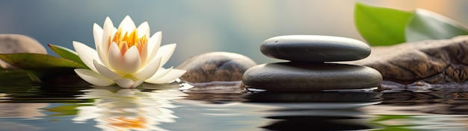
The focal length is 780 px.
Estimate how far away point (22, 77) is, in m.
0.80
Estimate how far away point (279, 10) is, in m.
1.12
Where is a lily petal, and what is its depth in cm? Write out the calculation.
Pixel: (168, 77)
Opposite edges: (146, 82), (186, 71)
Size in pixels = sqrt((186 - 146)^2 + (82 - 71)^2) = 41 px
Physical size: about 4.0 cm
Distance = focal length * physical size / size in pixels = 780 * 4.0 / 41 = 76.1 cm
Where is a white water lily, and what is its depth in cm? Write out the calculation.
Pixel: (125, 56)
Opposite edges: (76, 51), (184, 71)
Size in pixels = sqrt((184 - 76)^2 + (71 - 51)^2) = 110 px
Physical size: about 10.3 cm
Distance = focal length * physical size / size in pixels = 780 * 10.3 / 110 = 73.0 cm
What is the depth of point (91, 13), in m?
1.10
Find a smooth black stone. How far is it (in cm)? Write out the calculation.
Pixel: (311, 77)
Opposite edges: (242, 77), (381, 77)
Size in pixels = 381 - 242 = 139 px
Physical size: about 12.8 cm
Distance = focal length * physical size / size in pixels = 780 * 12.8 / 139 = 71.8 cm
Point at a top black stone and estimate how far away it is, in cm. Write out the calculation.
Pixel: (315, 48)
Opposite edges: (260, 47), (370, 50)
Size in pixels = sqrt((370 - 260)^2 + (50 - 47)^2) = 110 px
Physical size: about 10.6 cm
Distance = focal length * physical size / size in pixels = 780 * 10.6 / 110 = 75.2 cm
